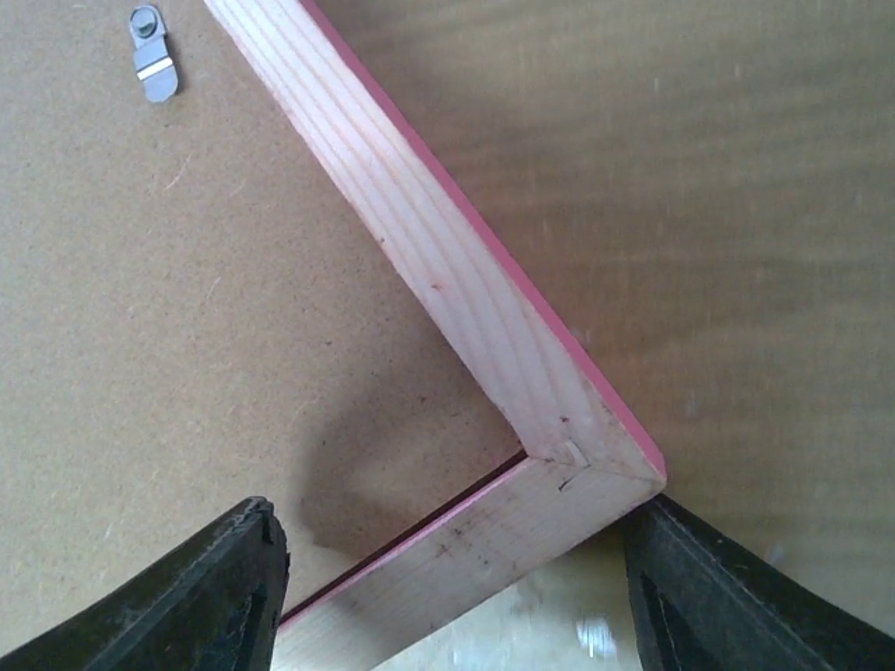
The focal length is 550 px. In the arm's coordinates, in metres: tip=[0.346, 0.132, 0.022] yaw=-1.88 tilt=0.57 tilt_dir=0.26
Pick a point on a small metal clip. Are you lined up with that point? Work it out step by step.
Small metal clip: pixel (154, 63)
Going straight down, the gripper lands at: (452, 525)
Offset right in the image ≈ -0.071 m
Offset up in the image ≈ 0.096 m
Image right, in the arm's axes = (cos(yaw), sin(yaw)) = (cos(-1.88), sin(-1.88)) = (-0.304, -0.953)
Image up, in the arm's axes = (-sin(yaw), cos(yaw)) = (0.953, -0.304)
Move = offset right · image right + offset up · image up = -0.071 · (-0.304, -0.953) + 0.096 · (0.953, -0.304) = (0.113, 0.038) m
New position = tip + move = (0.346, 0.132) + (0.113, 0.038) = (0.459, 0.170) m
Distance to move = √(0.113² + 0.038²) = 0.119 m
Lined up (within 0.02 m)? 0.119 ≥ 0.02, so no
